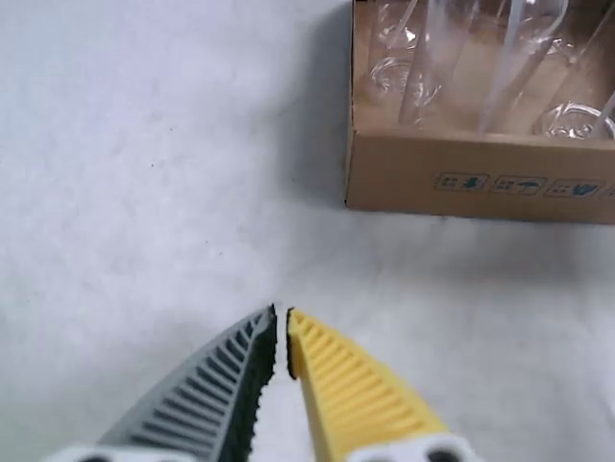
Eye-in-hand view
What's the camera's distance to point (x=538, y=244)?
Roughly 19.0 centimeters from the viewpoint.
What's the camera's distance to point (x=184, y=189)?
Roughly 20.3 centimeters from the viewpoint.
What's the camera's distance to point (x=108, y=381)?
Roughly 16.4 centimeters from the viewpoint.
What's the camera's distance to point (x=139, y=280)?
Roughly 18.2 centimeters from the viewpoint.
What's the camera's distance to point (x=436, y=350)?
Roughly 16.9 centimeters from the viewpoint.
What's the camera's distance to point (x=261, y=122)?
Roughly 22.2 centimeters from the viewpoint.
